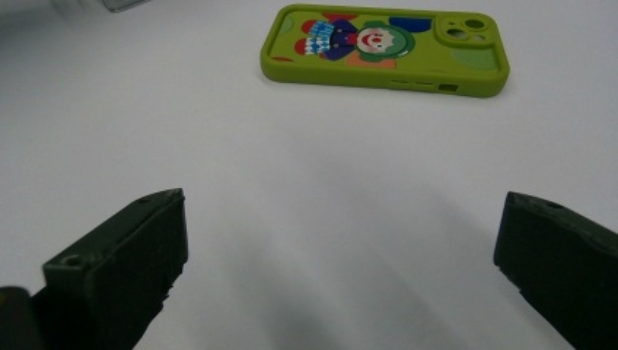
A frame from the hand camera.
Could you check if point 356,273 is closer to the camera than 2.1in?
No.
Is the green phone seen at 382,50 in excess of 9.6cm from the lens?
Yes.
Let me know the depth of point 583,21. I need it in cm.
22.5cm.
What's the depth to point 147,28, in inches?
10.1in.
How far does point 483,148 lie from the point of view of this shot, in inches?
6.5in.
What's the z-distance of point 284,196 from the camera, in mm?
155mm.
